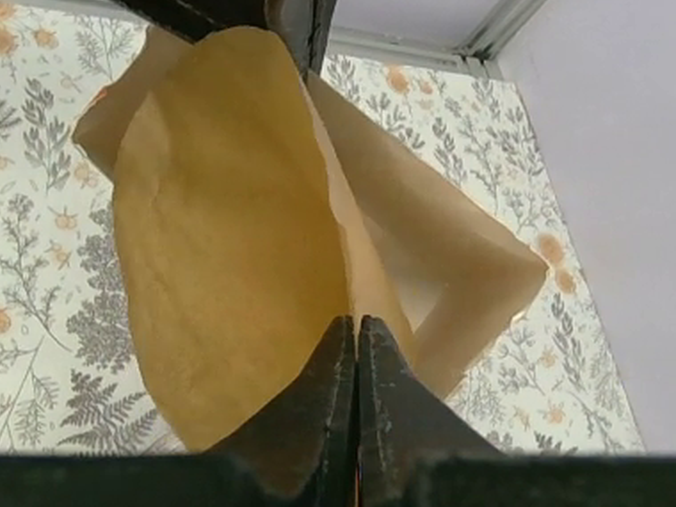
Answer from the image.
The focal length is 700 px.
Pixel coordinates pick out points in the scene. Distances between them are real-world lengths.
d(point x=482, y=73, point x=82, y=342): 61.2 cm
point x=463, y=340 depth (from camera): 20.6 cm
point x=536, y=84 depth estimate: 85.5 cm
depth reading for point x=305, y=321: 13.9 cm
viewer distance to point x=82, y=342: 51.6 cm
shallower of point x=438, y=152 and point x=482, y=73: Point x=438, y=152
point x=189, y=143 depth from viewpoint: 15.4 cm
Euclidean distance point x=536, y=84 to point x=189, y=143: 77.7 cm
